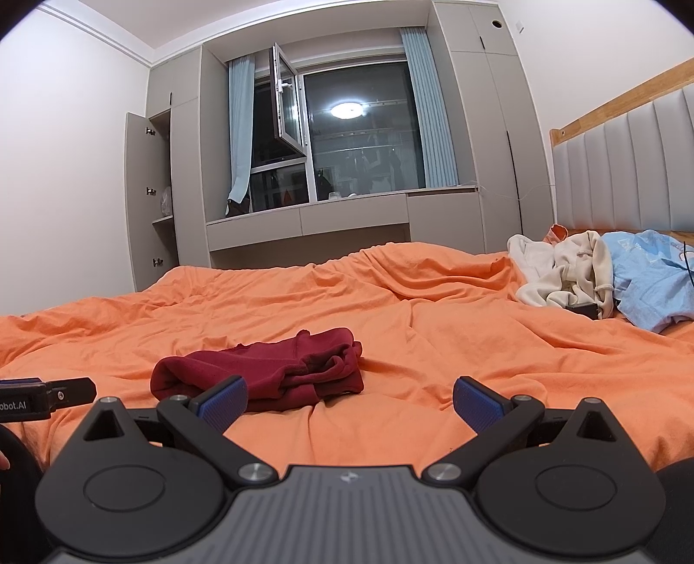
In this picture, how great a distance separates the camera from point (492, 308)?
22.31 inches

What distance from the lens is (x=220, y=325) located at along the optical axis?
893 mm

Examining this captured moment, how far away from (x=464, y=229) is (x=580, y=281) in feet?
4.649

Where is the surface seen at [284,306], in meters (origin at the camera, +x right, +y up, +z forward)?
(-0.212, -0.014, 1.017)

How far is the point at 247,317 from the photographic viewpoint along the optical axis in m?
0.950

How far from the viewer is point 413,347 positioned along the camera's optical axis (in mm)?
540

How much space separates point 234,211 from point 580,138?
2.251 metres

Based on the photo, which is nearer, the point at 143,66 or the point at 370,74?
the point at 143,66

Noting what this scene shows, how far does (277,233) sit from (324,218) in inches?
12.87

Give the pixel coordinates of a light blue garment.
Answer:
[650,273]

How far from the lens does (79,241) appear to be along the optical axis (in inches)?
57.46

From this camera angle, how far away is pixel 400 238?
2.084 metres

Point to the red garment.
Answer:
(264, 368)

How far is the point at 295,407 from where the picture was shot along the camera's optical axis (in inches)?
12.96

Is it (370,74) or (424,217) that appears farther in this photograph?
(370,74)

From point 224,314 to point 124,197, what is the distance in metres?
1.668

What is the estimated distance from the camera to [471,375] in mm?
417

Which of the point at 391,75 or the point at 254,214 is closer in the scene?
the point at 254,214

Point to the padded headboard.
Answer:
(620, 182)

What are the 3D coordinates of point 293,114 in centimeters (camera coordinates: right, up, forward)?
(-48.8, 160.3, 239.9)
